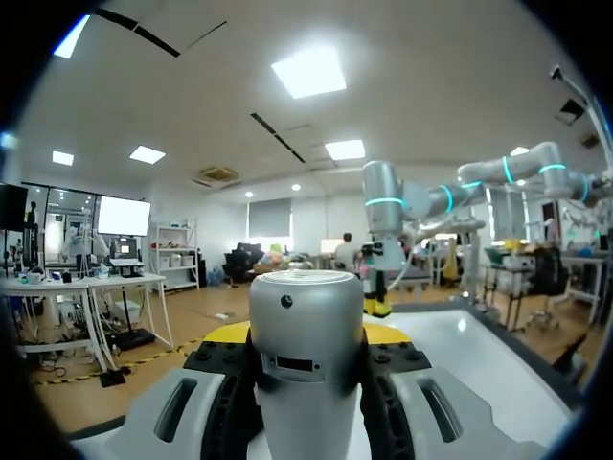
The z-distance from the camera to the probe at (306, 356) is 0.07 meters.
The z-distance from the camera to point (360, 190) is 5.01 meters.
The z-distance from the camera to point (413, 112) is 2.02 meters.
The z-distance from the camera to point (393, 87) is 1.63 meters.
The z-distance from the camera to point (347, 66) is 1.41 meters.
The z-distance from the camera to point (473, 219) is 1.57 meters.
